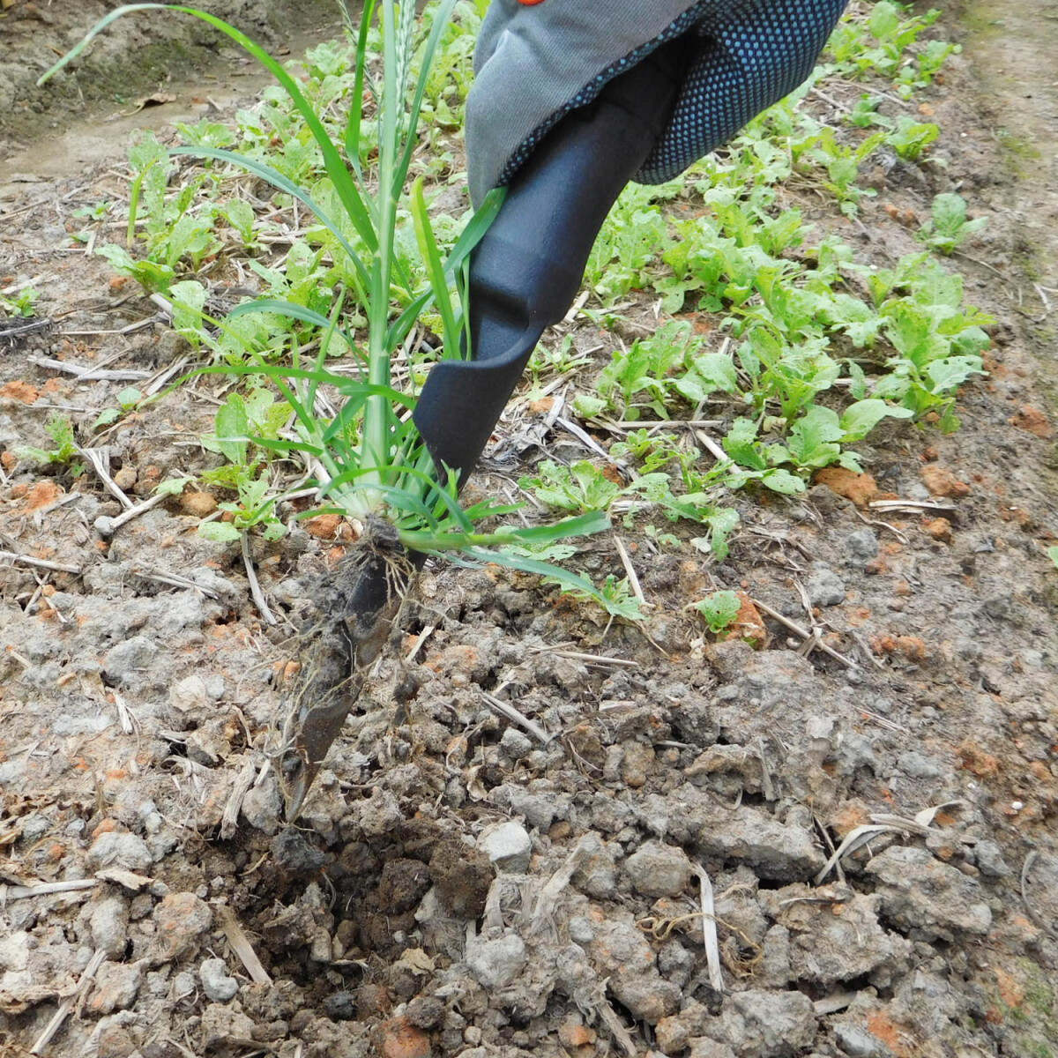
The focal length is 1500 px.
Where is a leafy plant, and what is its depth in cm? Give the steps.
Pixel: (376, 284)
Edges: (223, 21), (409, 546)
Span in the image = sqrt((409 - 223)**2 + (546 - 21)**2) = 557 px
Actual span ~ 24.7 cm
Depth = focal length * actual span / span in the image = 1500 * 24.7 / 557 = 66.5 cm
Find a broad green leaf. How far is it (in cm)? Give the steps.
Pixel: (868, 417)
Edges: (841, 427), (905, 407)
Span in the image = sqrt((905 - 841)**2 + (427 - 407)**2) = 67 px
Actual span ~ 4.3 cm
Depth = focal length * actual span / span in the image = 1500 * 4.3 / 67 = 96.3 cm
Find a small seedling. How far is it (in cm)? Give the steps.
Pixel: (949, 224)
Edges: (929, 247), (966, 206)
Span in the image = sqrt((966 - 929)**2 + (247 - 206)**2) = 55 px
Actual span ~ 4.5 cm
Depth = focal length * actual span / span in the image = 1500 * 4.5 / 55 = 122.7 cm
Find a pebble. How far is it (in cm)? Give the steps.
Pixel: (658, 869)
Edges: (624, 867), (689, 874)
Span in the image = sqrt((689 - 624)**2 + (874 - 867)**2) = 65 px
Actual span ~ 3.2 cm
Depth = focal length * actual span / span in the image = 1500 * 3.2 / 65 = 73.8 cm
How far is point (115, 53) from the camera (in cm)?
157.9
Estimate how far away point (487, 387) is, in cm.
59.4
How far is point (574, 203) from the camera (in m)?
0.592
